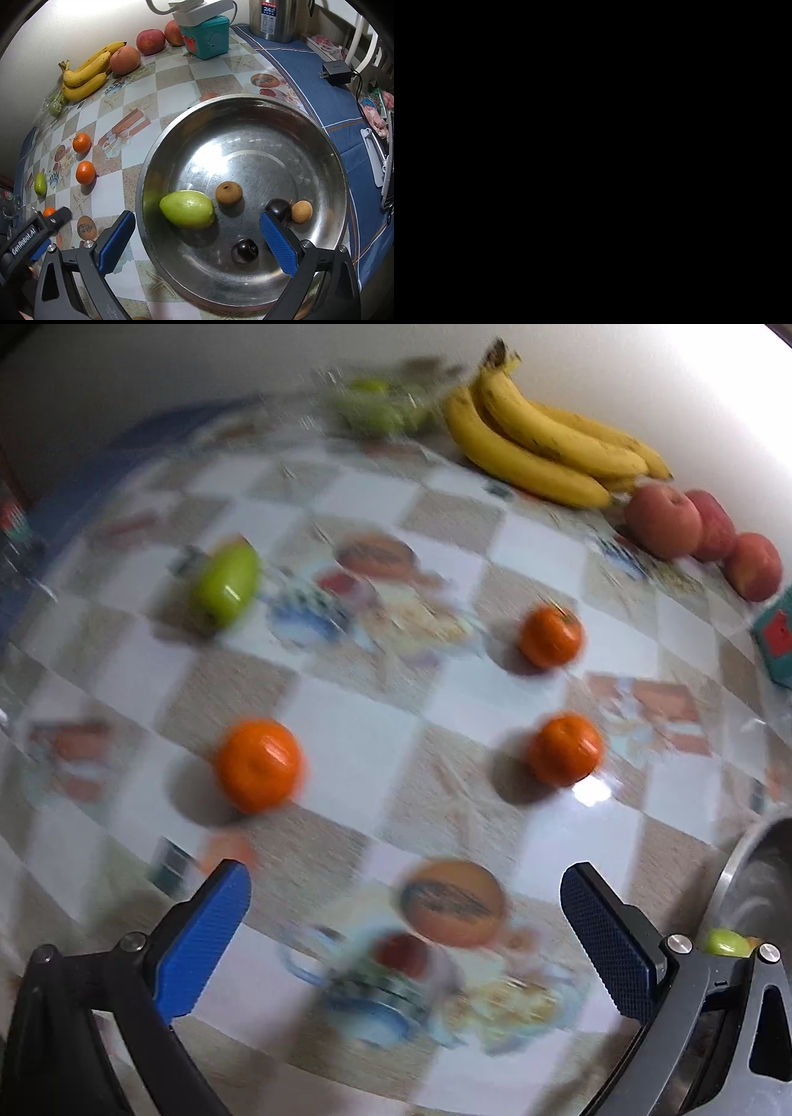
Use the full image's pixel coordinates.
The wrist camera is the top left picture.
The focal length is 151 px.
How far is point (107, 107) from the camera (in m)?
0.241
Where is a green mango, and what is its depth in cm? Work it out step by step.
Position in the image: (187, 209)
Edge pixels: (185, 227), (188, 189)
Apparent span = √((188 − 185)² + (227 − 189)²) = 38 px
Actual span ≈ 3.5 cm
Depth = focal length × actual span ÷ apparent span = 151 × 3.5 ÷ 38 = 13.9 cm
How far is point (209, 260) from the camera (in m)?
0.141
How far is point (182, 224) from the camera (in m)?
0.130
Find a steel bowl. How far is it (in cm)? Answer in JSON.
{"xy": [246, 115], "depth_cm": 17.1}
